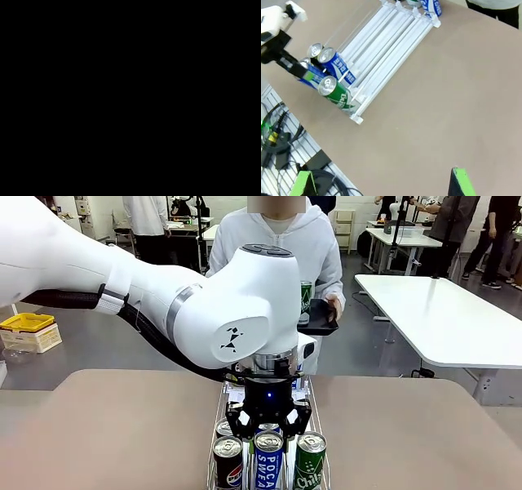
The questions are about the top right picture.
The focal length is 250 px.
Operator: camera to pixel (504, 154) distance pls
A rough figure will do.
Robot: About 0.50 metres
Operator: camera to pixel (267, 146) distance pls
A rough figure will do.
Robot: About 0.92 metres
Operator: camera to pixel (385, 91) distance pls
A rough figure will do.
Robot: About 0.68 metres
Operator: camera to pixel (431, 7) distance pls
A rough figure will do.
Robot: About 0.69 metres
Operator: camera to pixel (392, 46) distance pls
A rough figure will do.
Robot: About 0.73 metres
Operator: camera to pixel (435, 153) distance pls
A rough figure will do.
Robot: About 0.56 metres
